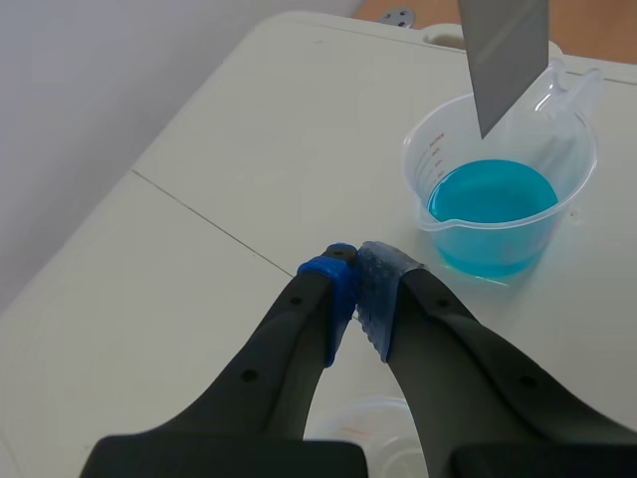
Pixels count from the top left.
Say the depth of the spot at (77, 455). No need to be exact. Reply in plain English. In camera coordinates, the spot at (77, 455) has a depth of 32 centimetres.
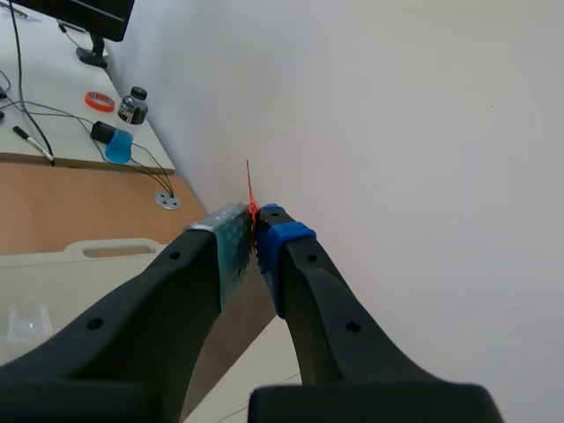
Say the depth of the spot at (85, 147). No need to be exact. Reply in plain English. In camera coordinates, the spot at (85, 147) has a depth of 96 centimetres.
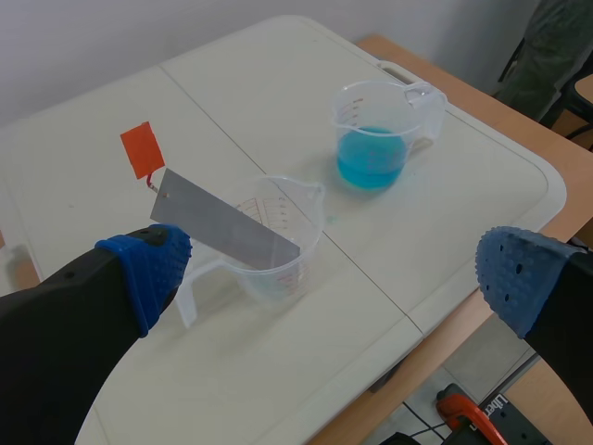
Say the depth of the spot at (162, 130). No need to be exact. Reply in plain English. In camera coordinates, the spot at (162, 130) has a depth of 49 centimetres.
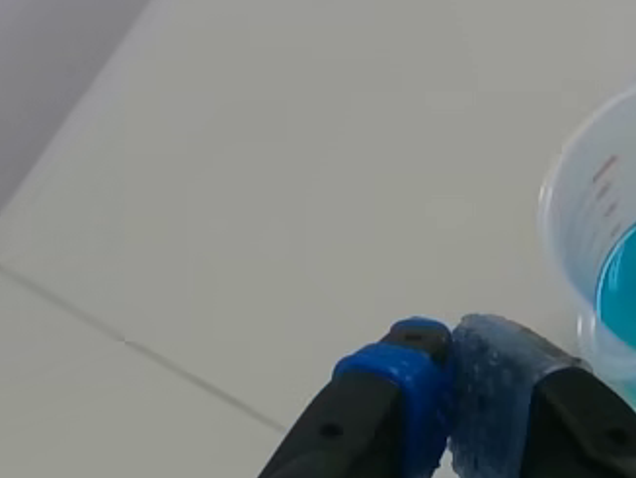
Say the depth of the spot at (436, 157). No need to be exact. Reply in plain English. In camera coordinates, the spot at (436, 157) has a depth of 36 centimetres.
